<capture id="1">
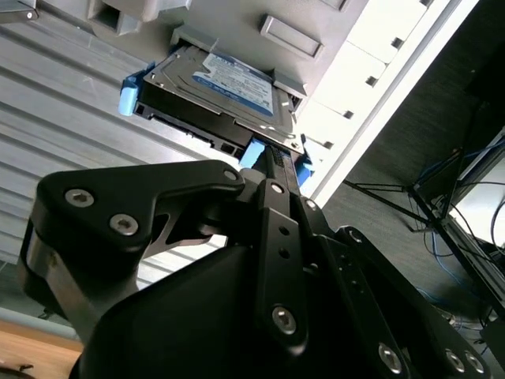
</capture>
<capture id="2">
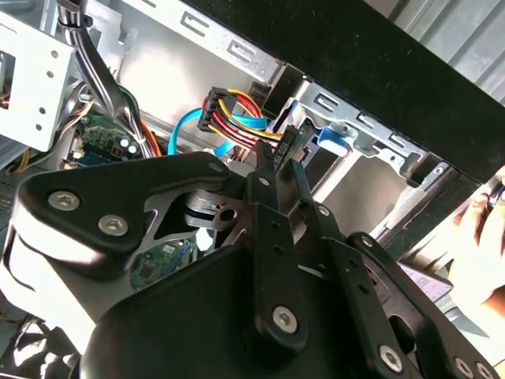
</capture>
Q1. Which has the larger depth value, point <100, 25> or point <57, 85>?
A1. point <100, 25>

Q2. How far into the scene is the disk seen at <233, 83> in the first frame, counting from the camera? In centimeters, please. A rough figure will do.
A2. 23

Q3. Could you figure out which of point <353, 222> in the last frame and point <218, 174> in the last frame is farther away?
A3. point <353, 222> in the last frame

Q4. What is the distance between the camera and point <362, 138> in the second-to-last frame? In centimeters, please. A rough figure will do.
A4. 35

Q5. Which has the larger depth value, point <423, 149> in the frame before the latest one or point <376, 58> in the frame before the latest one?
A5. point <423, 149> in the frame before the latest one

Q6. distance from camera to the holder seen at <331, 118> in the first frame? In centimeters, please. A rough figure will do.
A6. 34

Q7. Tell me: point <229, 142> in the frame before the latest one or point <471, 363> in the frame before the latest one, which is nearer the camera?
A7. point <471, 363> in the frame before the latest one

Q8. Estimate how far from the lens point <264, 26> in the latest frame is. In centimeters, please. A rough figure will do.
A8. 13

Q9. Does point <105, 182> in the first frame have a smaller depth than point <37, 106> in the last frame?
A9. Yes

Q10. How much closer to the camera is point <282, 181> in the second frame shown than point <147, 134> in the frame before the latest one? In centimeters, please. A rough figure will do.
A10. 21

